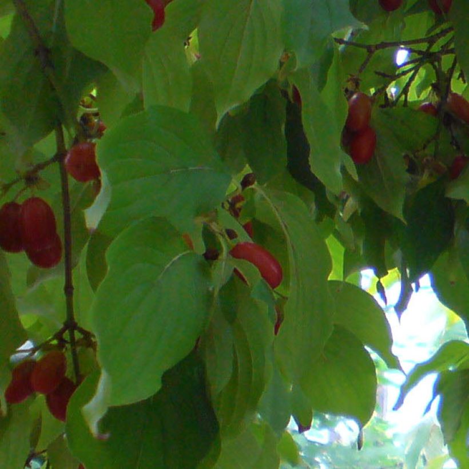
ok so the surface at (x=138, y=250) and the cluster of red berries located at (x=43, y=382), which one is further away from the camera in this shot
It would be the cluster of red berries located at (x=43, y=382).

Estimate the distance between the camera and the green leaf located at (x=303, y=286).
The camera is 349 millimeters from the green leaf located at (x=303, y=286).

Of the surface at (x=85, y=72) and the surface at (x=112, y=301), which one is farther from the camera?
The surface at (x=85, y=72), by depth.

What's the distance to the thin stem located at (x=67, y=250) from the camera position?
Close to 376 millimeters.

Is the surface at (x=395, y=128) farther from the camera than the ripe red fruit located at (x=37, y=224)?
yes

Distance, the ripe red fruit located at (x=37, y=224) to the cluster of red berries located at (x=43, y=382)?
roughly 54 millimeters

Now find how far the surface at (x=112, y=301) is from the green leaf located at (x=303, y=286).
It's about 77 millimeters.

